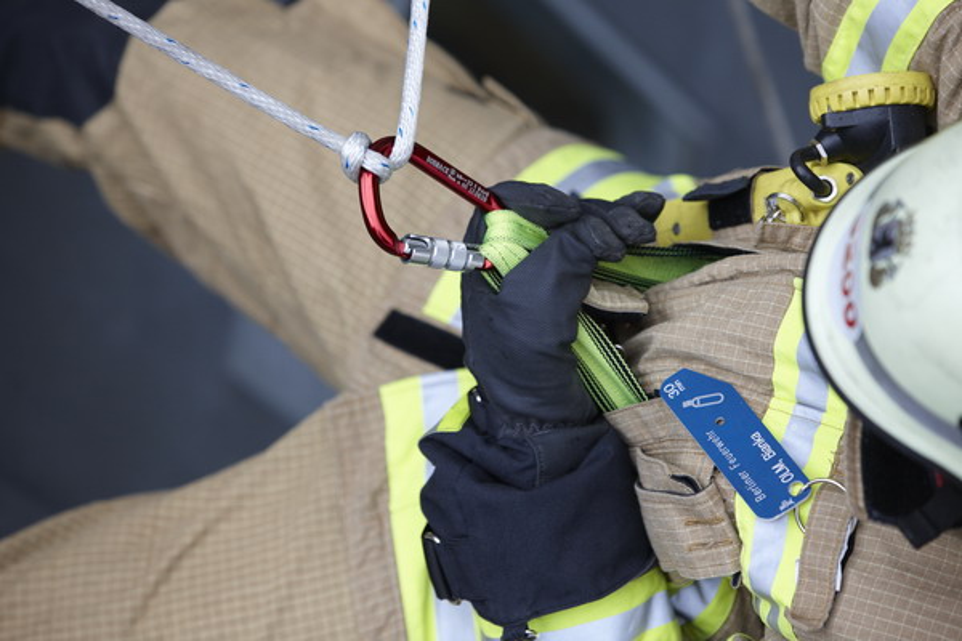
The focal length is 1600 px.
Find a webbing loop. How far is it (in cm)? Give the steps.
Position in the image: (589, 332)
Edges: (491, 212), (646, 395)
Apparent span = √((646 - 491)² + (395 - 212)²) = 240 px
Real span ≈ 17.5 cm
Depth = focal length · real span / apparent span = 1600 · 17.5 / 240 = 116.7 cm
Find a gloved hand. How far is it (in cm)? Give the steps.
Position in the image: (536, 433)
Edges: (517, 638), (558, 193)
Apparent span = √((558 - 517)² + (638 - 193)²) = 447 px
Real span ≈ 31.7 cm
Depth = focal length · real span / apparent span = 1600 · 31.7 / 447 = 113.5 cm
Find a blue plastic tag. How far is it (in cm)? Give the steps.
Position in the image: (736, 443)
Edges: (675, 372), (792, 507)
Apparent span = √((792 - 675)² + (507 - 372)²) = 179 px
Real span ≈ 12.5 cm
Depth = focal length · real span / apparent span = 1600 · 12.5 / 179 = 111.7 cm
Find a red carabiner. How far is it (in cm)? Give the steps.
Position in the image: (424, 242)
Edges: (361, 169), (491, 266)
Apparent span = √((491 - 361)² + (266 - 169)²) = 162 px
Real span ≈ 10.7 cm
Depth = focal length · real span / apparent span = 1600 · 10.7 / 162 = 105.7 cm
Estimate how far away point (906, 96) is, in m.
1.145
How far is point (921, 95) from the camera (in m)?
1.149
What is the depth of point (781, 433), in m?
1.122
